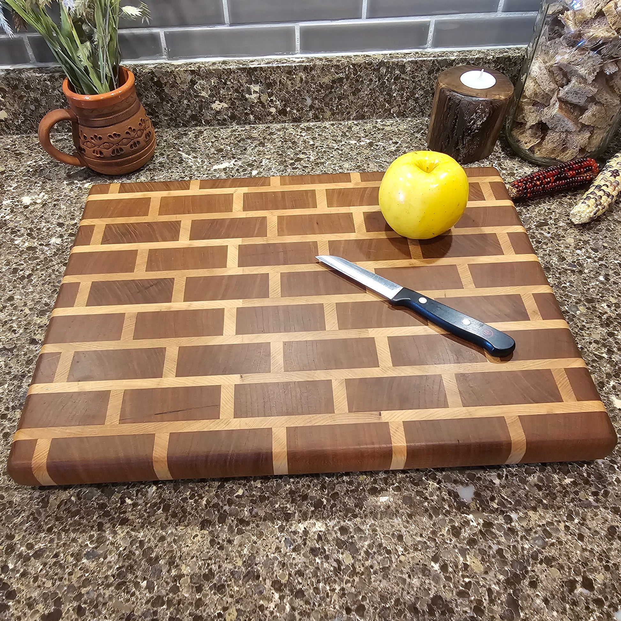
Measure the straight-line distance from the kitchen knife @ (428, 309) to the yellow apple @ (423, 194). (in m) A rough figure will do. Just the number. 0.10
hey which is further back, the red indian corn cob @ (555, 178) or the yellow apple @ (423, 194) red indian corn cob
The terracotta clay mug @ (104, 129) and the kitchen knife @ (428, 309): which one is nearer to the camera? kitchen knife
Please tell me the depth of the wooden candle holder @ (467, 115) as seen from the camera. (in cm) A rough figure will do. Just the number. 70
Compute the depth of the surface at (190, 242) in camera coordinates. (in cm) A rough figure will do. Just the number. 64
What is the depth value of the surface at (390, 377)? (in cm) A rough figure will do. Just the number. 54
